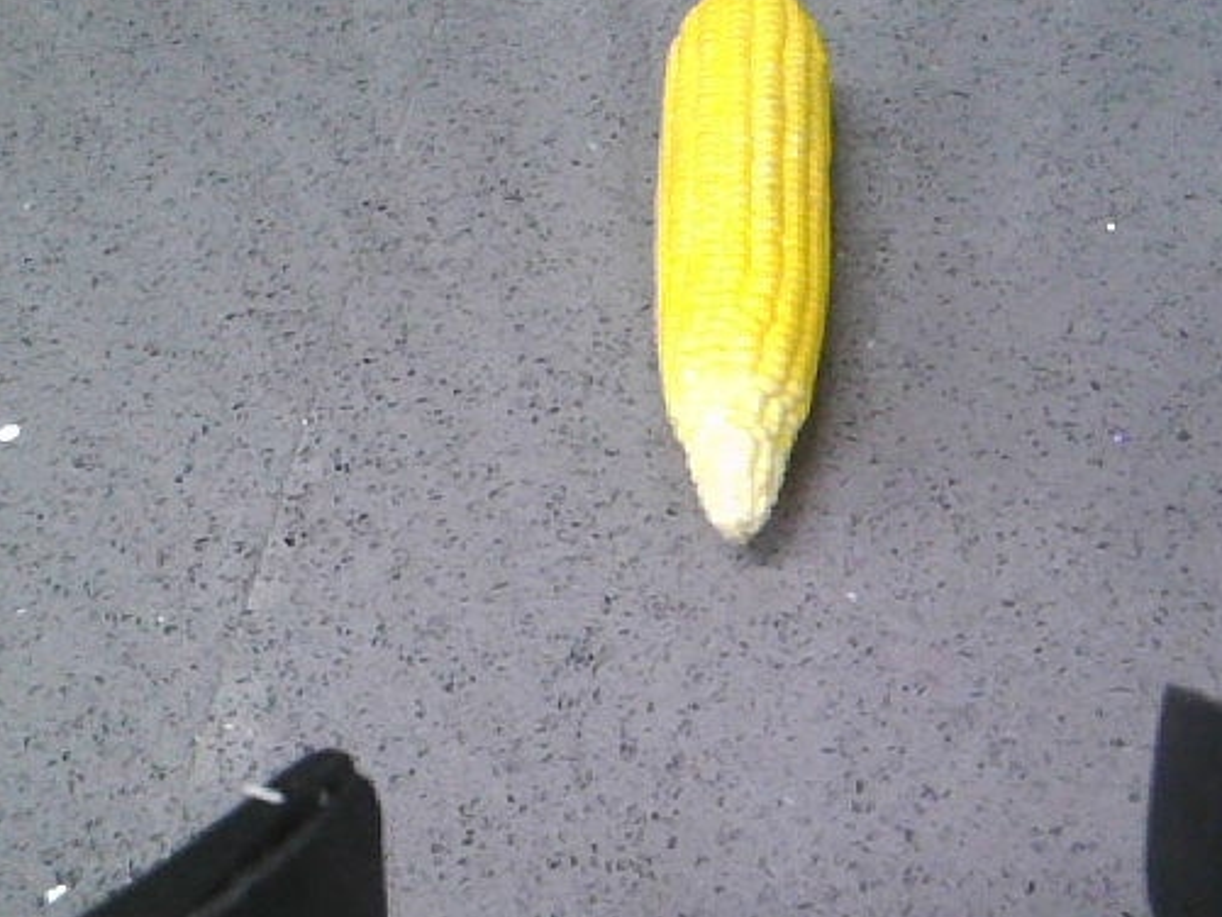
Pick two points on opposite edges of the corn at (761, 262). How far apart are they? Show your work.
Physical size: about 4.5 cm
Edges: (657, 261), (827, 264)
Apparent size = sqrt((827 - 657)^2 + (264 - 261)^2) = 170 px
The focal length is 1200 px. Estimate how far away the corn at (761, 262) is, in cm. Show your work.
Depth = focal length * physical size / apparent size = 1200 * 4.5 / 170 = 31.8 cm
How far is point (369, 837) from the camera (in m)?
0.113
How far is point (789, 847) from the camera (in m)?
0.260
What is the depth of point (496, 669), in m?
0.284
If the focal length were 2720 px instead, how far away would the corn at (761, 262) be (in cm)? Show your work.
Depth = focal length * physical size / apparent size = 2720 * 4.5 / 170 = 72.0 cm
